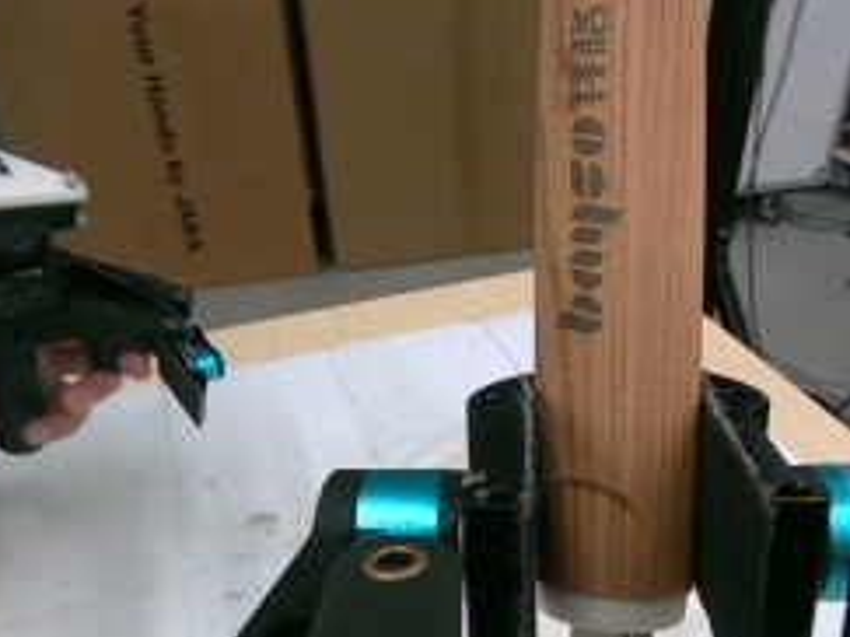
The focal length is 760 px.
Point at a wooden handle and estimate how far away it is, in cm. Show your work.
Position in the image: (620, 106)
Endpoints: (535, 293), (699, 296)
Size in pixels = √((699 − 535)² + (296 − 293)²) = 164 px
Actual size ≈ 2.1 cm
Depth = focal length × actual size / size in pixels = 760 × 2.1 / 164 = 9.7 cm
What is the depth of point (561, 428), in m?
0.10
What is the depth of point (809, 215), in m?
2.56
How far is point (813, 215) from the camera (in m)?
2.56
